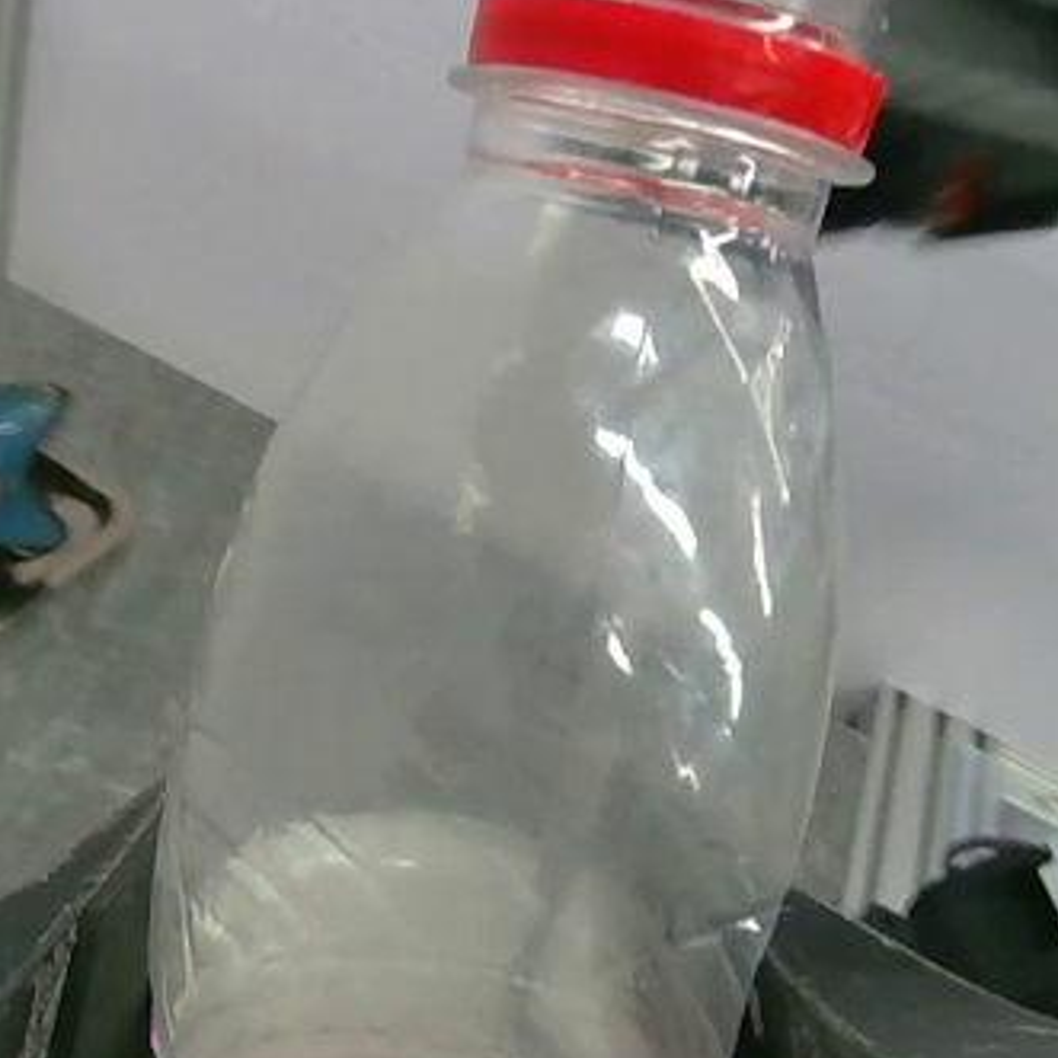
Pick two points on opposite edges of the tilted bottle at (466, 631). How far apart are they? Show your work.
Real span ≈ 4.7 cm
Opposite edges: (216, 593), (829, 687)
Apparent span = sqrt((829 - 216)^2 + (687 - 593)^2) = 620 px
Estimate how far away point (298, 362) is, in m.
0.896
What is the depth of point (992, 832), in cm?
79.1
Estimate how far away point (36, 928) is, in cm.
9.6
